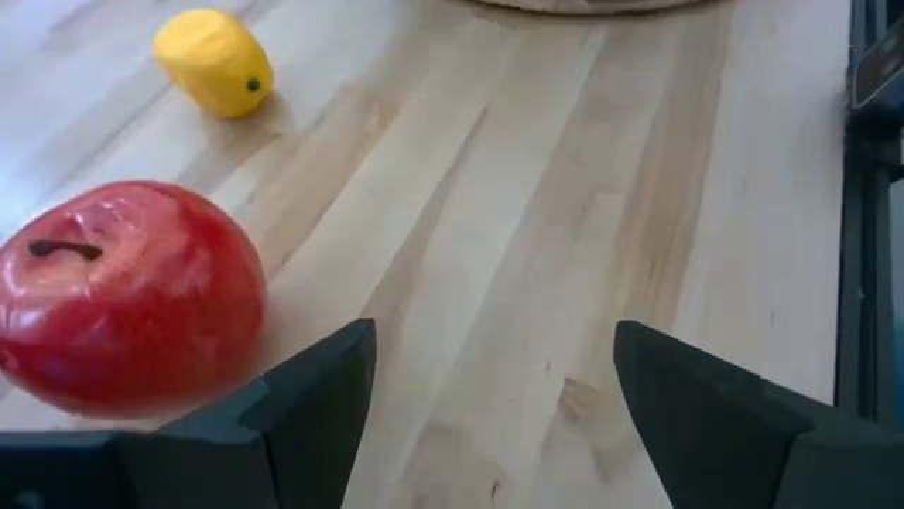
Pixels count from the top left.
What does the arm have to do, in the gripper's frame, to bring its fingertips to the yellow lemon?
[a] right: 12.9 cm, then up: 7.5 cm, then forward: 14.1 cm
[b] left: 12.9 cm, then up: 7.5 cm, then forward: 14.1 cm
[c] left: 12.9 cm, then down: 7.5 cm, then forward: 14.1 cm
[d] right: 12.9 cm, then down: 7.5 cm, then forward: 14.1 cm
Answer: [b] left: 12.9 cm, then up: 7.5 cm, then forward: 14.1 cm
